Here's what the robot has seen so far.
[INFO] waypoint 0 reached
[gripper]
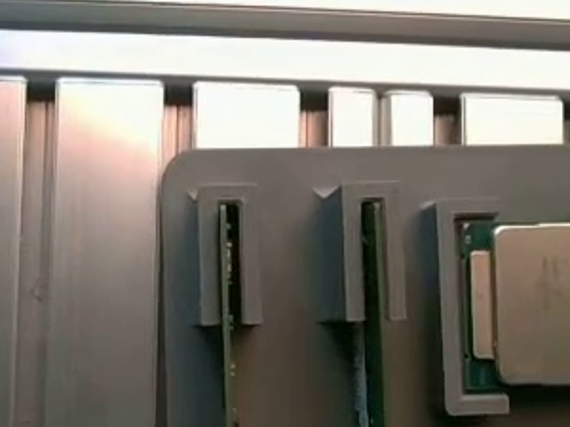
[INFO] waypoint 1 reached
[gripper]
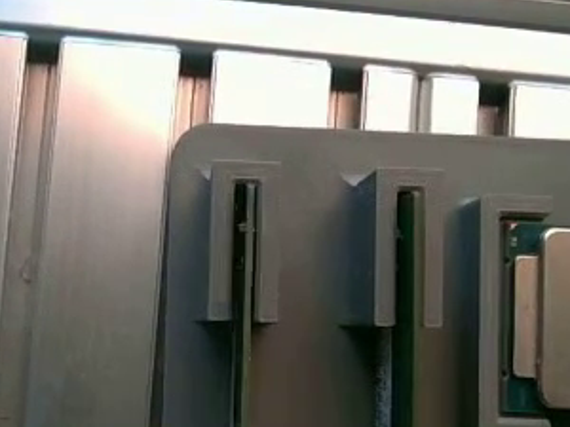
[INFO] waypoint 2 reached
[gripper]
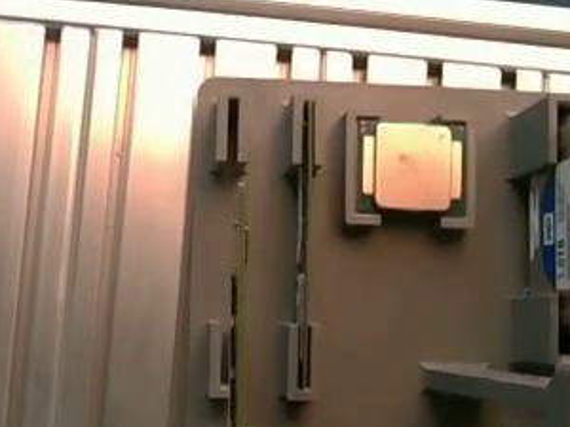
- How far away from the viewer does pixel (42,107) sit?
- Approximately 37.7 cm.
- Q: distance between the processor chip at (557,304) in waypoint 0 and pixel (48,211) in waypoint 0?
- roughly 14.3 cm
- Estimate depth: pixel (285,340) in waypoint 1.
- It's about 18.4 cm away.
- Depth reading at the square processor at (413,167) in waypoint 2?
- Around 37.7 cm.
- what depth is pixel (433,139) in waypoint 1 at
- Its depth is about 19.9 cm.
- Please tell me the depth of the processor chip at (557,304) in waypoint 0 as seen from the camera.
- Roughly 20.5 cm.
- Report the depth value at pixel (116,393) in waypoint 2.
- Pixel (116,393) in waypoint 2 sits about 35.5 cm away.
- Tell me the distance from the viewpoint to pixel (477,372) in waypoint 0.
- It's about 20.4 cm away.
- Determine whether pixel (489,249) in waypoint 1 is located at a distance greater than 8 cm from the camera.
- Yep.
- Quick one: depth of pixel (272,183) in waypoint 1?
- 16.7 cm.
